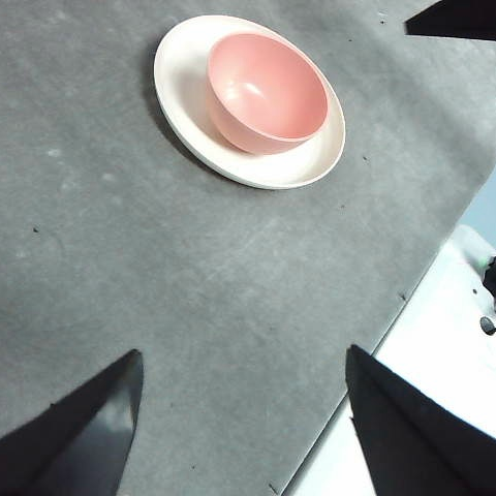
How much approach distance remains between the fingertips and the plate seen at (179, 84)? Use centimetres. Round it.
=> 37 centimetres
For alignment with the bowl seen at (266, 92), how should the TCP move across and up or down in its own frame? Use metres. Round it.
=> right by 0.02 metres / up by 0.05 metres
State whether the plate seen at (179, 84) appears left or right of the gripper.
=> left
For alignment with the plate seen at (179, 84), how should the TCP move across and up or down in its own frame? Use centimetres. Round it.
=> left by 7 centimetres / up by 6 centimetres
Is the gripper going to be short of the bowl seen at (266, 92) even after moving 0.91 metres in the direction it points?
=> nope
